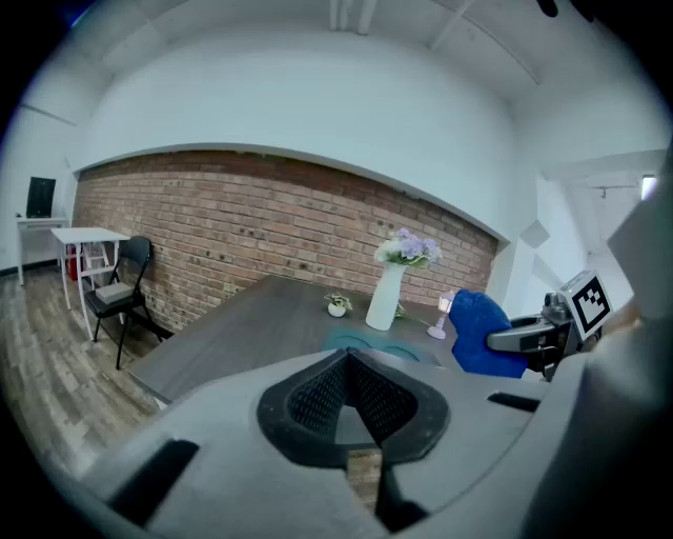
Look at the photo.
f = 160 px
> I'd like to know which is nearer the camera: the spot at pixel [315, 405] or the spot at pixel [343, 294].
The spot at pixel [315, 405], by the look of it.
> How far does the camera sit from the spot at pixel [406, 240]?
About 0.474 m from the camera.
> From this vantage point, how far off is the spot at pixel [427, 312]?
The spot at pixel [427, 312] sits about 0.857 m away.
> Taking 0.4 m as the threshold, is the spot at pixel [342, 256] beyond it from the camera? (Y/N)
Y
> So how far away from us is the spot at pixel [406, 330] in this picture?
Maybe 0.562 m.
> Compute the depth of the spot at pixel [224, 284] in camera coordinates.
The camera is 0.857 m from the spot at pixel [224, 284].
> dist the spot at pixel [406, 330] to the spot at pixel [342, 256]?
Roughly 0.527 m in a straight line.
